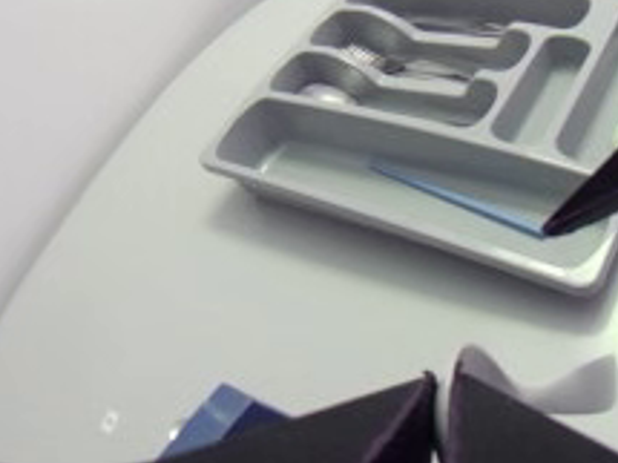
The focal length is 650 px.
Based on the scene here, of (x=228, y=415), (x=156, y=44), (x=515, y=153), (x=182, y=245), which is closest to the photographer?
(x=228, y=415)

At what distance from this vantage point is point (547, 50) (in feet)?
1.620

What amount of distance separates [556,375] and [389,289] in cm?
14.2

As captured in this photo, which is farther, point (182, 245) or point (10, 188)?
point (10, 188)

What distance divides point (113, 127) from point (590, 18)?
22.66 inches

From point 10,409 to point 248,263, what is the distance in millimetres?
301

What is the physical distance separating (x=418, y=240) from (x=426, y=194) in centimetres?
7.8

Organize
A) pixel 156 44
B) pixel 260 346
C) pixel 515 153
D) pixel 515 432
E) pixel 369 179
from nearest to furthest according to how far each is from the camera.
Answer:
1. pixel 515 432
2. pixel 515 153
3. pixel 260 346
4. pixel 369 179
5. pixel 156 44

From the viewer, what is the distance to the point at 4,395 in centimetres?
61.4

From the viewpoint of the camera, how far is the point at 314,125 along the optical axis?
0.573 meters

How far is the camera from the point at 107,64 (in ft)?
2.531

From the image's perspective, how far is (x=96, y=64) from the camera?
75.6 centimetres

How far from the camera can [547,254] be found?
1.380 feet

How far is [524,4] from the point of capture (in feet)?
1.818

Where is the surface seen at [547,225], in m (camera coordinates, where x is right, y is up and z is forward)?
(0.055, 0.001, 0.145)

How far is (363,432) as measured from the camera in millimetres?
77

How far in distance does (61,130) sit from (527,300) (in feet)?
1.898

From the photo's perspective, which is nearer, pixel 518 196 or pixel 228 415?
pixel 228 415

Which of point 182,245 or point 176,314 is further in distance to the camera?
point 182,245

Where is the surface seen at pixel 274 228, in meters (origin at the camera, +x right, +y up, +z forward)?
(-0.030, 0.002, 0.564)

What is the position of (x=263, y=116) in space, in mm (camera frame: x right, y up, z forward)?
(-45, 105, 598)

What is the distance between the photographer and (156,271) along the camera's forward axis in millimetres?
606

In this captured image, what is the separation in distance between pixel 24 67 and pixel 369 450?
73.5cm
